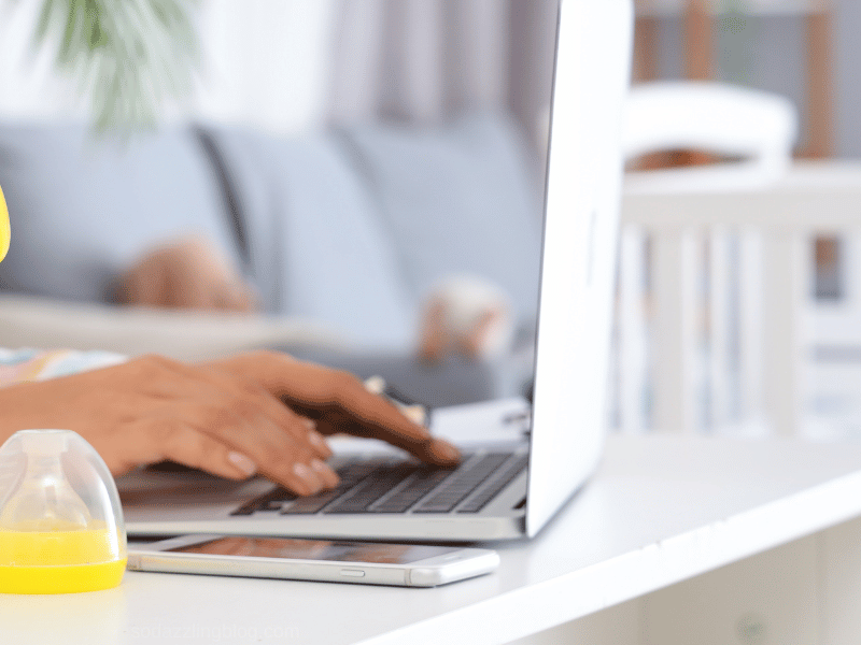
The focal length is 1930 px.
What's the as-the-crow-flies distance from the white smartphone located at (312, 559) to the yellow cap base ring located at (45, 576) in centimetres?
approximately 9.3 centimetres

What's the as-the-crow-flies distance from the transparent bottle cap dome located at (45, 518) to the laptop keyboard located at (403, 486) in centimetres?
approximately 21.1 centimetres

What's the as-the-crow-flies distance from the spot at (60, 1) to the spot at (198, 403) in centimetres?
approximately 34.2 centimetres

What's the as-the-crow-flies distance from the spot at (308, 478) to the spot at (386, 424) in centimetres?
approximately 8.3 centimetres

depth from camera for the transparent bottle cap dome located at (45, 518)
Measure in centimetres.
approximately 64.4 centimetres

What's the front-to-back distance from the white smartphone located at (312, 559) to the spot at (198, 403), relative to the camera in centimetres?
approximately 11.7 centimetres

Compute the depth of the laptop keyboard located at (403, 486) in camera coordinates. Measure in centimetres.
approximately 80.6 centimetres

